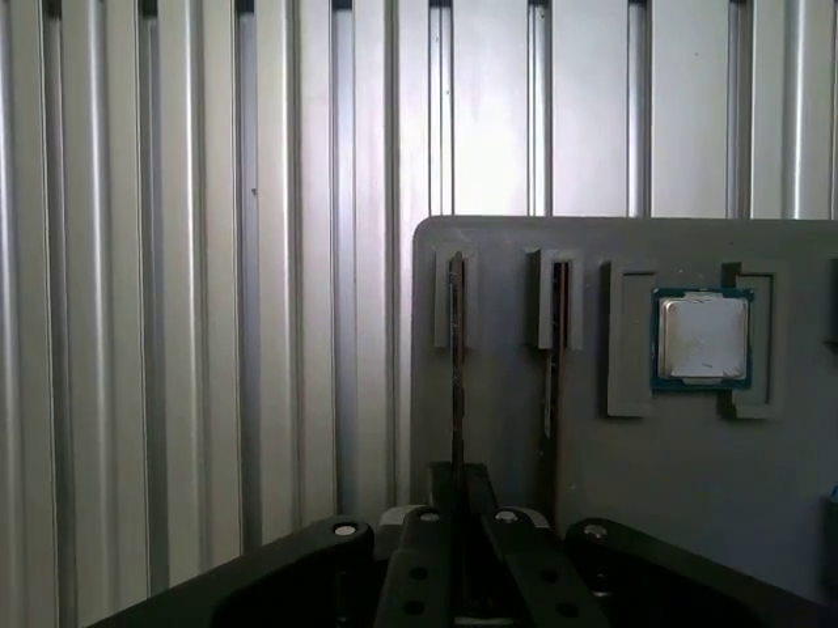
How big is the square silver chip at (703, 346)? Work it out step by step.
True size ≈ 3.2 cm
Edges: (703, 292), (703, 381)
Size in pixels = 381 - 292 = 89 px
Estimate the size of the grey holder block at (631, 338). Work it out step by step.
True size ≈ 5.5 cm
Edges: (631, 267), (631, 416)
Size in pixels = 416 - 267 = 149 px
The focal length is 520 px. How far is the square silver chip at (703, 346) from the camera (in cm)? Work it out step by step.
Distance from the camera = focal length · true size / size in pixels = 520 · 3.2 / 89 = 18.7 cm
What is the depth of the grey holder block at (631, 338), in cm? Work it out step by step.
Distance from the camera = focal length · true size / size in pixels = 520 · 5.5 / 149 = 19.2 cm
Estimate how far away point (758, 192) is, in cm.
20.0
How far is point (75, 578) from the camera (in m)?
0.21
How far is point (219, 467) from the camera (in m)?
0.21
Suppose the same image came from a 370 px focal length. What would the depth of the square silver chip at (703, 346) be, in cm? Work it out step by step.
Distance from the camera = focal length · true size / size in pixels = 370 · 3.2 / 89 = 13.3 cm
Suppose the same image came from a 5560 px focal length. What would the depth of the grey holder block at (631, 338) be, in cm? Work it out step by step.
Distance from the camera = focal length · true size / size in pixels = 5560 · 5.5 / 149 = 205.2 cm
